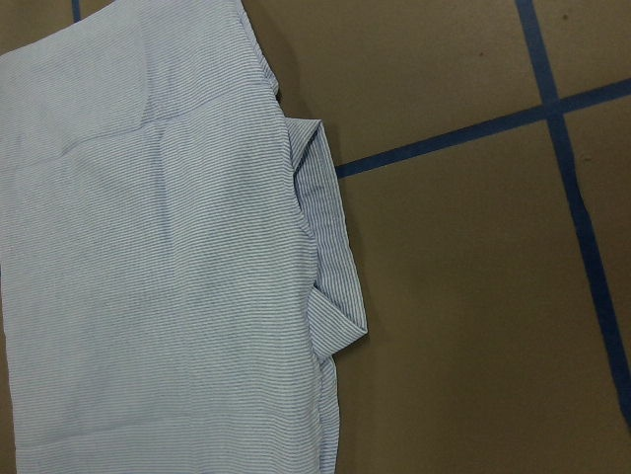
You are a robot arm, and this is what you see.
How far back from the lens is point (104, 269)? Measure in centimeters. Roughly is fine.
I'd say 42cm.
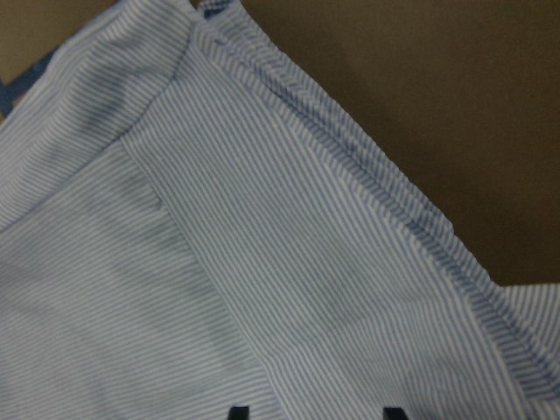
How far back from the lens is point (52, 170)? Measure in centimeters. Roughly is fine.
I'd say 20cm.
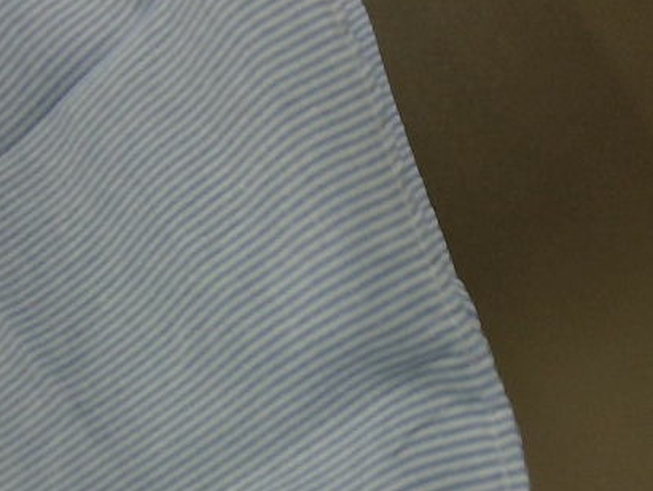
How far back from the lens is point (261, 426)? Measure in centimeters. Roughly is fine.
I'd say 19cm.
